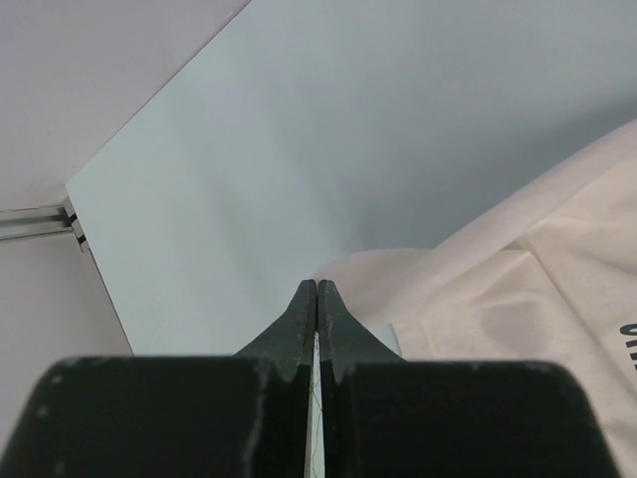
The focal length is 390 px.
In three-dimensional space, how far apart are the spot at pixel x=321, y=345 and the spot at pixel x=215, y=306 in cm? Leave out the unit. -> 30.3
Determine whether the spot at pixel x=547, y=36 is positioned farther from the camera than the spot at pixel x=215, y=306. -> No
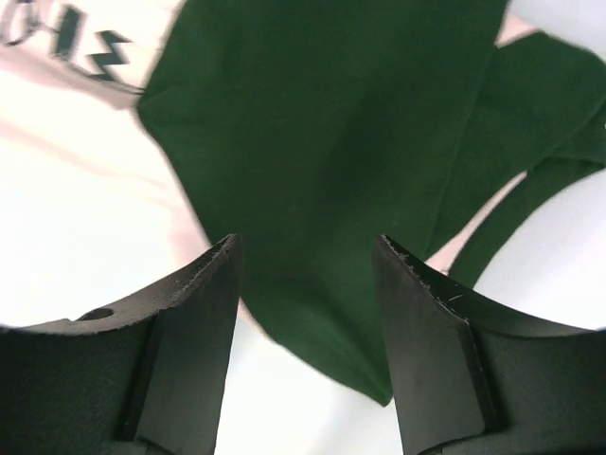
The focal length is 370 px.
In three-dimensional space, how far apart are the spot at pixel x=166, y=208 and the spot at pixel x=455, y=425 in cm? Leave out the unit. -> 25.2
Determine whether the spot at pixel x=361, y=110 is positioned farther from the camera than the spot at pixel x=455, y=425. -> Yes
